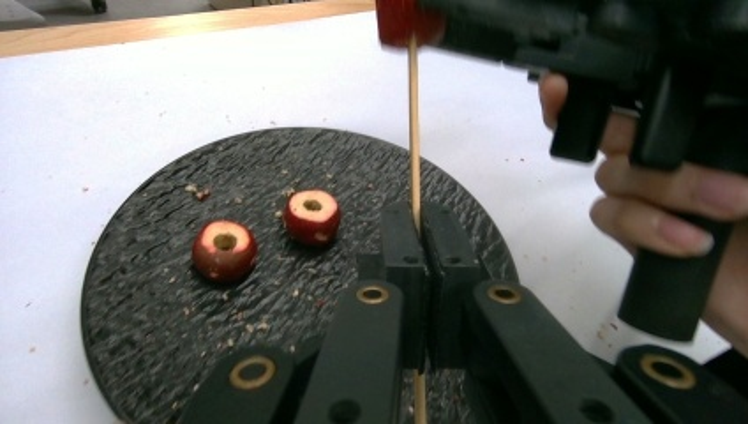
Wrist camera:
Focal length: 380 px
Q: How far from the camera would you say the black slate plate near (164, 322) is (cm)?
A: Its depth is about 16.3 centimeters.
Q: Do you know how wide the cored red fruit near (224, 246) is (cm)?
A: roughly 2.9 centimeters
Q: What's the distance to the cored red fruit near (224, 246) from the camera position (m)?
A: 0.187 meters from the camera.
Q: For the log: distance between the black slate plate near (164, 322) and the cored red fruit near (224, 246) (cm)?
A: About 4.2 centimeters, straight-line.
